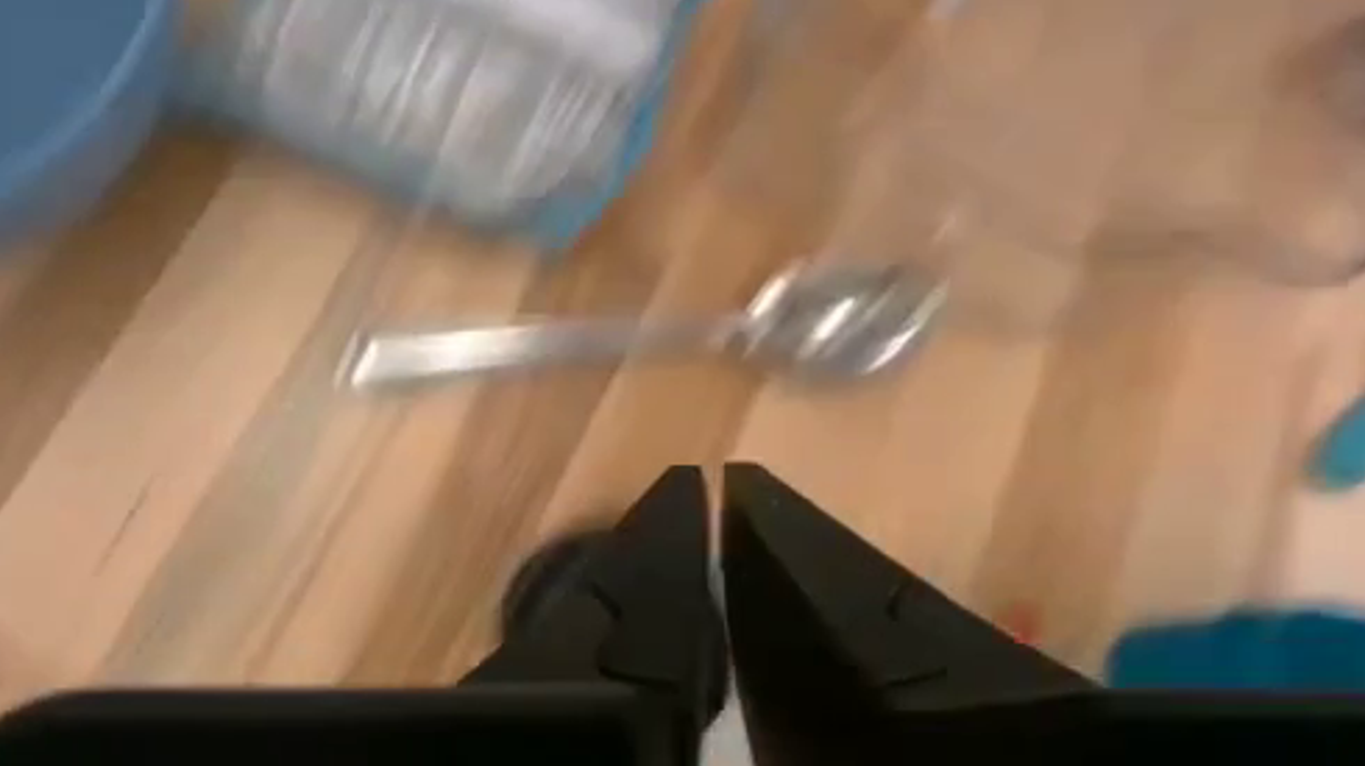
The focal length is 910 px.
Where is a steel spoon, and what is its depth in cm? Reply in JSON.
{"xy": [837, 318], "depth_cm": 28.4}
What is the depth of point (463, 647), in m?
0.260
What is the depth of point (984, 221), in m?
0.321
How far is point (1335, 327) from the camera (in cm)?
33.7
